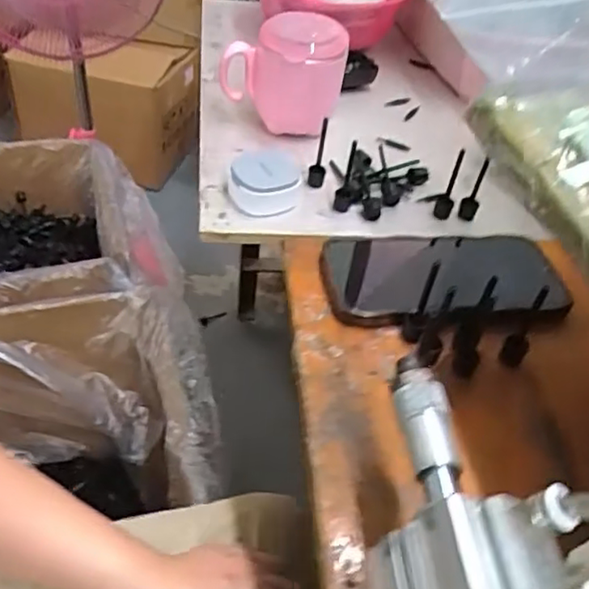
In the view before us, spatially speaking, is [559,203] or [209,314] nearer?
[559,203]

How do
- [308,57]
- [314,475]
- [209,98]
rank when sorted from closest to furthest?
[314,475], [308,57], [209,98]

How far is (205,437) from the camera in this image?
0.64 meters

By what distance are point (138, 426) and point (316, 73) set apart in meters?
0.52

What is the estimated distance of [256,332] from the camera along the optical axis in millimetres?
1341

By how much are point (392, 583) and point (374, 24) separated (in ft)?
1.91

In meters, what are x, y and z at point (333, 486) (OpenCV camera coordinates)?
(0.020, 0.100, 0.334)

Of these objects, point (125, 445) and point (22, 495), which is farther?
point (125, 445)

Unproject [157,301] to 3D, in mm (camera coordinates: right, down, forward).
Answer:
(-171, 8, 771)

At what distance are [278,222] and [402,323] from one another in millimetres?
140

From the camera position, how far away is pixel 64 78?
1.47 m

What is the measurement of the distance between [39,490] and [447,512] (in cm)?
24.9

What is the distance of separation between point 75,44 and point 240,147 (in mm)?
589

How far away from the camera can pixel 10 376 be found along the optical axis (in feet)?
2.57

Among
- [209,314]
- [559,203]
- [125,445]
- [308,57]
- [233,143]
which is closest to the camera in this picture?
[559,203]

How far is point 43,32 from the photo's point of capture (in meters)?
1.01

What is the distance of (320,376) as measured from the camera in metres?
0.39

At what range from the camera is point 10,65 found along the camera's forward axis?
1515 mm

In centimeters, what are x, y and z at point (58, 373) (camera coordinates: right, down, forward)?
(-30.3, 10.1, 79.5)

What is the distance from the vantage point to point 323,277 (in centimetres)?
43.2

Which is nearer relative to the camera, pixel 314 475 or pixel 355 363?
pixel 314 475

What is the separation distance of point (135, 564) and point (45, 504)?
0.07 meters

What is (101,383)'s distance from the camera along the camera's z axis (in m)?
0.81
